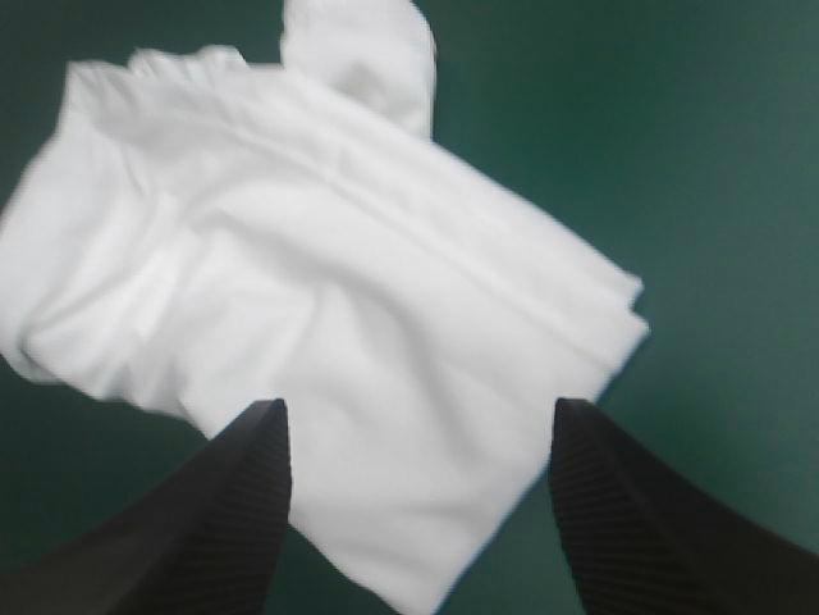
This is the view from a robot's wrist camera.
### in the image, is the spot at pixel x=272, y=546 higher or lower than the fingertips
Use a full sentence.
The spot at pixel x=272, y=546 is lower in the image.

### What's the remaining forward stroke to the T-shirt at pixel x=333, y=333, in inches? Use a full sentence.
The T-shirt at pixel x=333, y=333 lies ahead of the gripper tips, along the gripper axis, by 5.7 inches.

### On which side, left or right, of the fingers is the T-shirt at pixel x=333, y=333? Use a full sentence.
In the photo, the T-shirt at pixel x=333, y=333 is found to the left of the gripper.

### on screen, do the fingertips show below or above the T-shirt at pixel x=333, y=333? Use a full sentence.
The fingertips appear below the T-shirt at pixel x=333, y=333 in the camera image.

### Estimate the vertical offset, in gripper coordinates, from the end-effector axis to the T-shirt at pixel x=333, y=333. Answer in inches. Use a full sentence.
The gripper's vertical error to the T-shirt at pixel x=333, y=333, expressed in its own frame, is 1.8 inches down.

